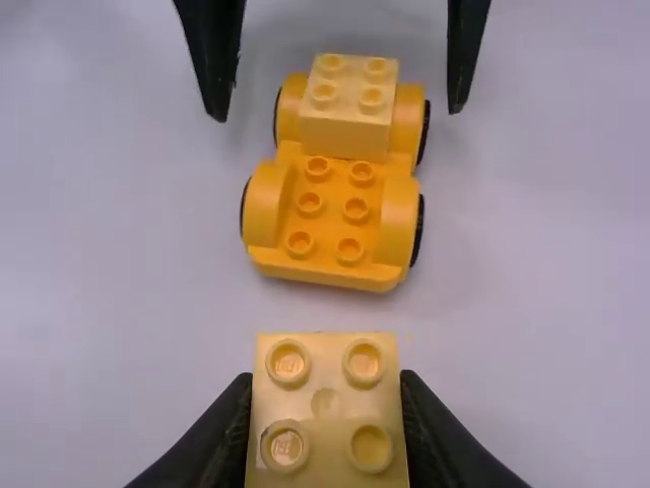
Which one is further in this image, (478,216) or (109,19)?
(109,19)

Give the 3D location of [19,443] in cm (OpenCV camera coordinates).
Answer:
(-9.5, 6.0, 12.2)

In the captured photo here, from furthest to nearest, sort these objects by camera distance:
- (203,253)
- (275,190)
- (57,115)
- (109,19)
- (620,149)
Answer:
(109,19), (57,115), (620,149), (203,253), (275,190)

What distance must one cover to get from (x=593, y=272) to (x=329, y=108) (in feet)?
0.37

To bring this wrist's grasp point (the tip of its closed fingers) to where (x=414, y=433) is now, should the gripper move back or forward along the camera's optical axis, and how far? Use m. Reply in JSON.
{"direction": "back", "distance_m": 0.020}

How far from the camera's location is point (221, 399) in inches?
3.06

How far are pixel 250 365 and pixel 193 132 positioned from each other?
11.5cm

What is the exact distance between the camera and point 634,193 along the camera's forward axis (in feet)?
0.54

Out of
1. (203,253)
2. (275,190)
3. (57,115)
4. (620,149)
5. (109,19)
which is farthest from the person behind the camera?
(109,19)

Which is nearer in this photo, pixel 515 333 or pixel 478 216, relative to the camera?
pixel 515 333

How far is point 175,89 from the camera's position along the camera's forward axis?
203mm

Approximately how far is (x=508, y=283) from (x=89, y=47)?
0.819ft

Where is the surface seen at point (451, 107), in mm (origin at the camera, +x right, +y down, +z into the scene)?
(47, -53, 148)

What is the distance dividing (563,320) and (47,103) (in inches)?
9.97

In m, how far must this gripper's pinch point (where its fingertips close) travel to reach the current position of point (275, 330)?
0.05

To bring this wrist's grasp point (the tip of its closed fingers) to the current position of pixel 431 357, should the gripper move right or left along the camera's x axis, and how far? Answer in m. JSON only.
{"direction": "right", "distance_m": 0.034}

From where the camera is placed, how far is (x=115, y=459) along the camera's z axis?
0.392ft

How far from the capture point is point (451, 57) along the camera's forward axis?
0.14m

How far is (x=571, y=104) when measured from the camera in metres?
0.19

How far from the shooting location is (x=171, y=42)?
22.4 centimetres

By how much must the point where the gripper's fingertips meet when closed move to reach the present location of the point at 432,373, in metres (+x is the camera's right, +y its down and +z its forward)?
(0.034, 0.006, 0.035)

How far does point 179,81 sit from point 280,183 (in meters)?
0.12

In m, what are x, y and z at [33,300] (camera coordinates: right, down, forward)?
(-0.109, 0.019, 0.146)

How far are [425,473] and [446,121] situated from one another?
0.518 feet

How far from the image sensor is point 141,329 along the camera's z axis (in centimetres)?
14.0

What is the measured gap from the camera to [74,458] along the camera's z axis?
0.12 m

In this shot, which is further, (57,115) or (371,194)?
(57,115)
